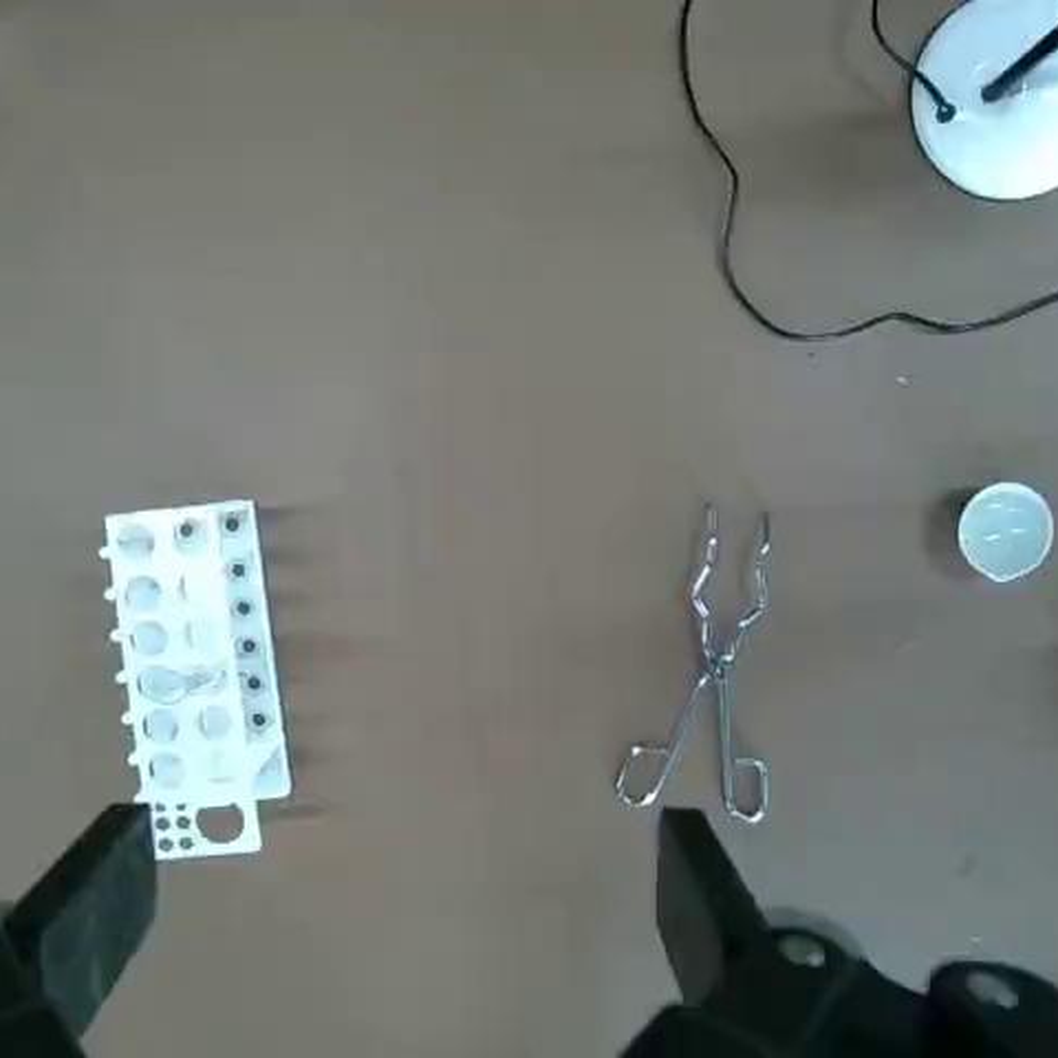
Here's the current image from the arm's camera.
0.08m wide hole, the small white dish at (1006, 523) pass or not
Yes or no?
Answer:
Yes.
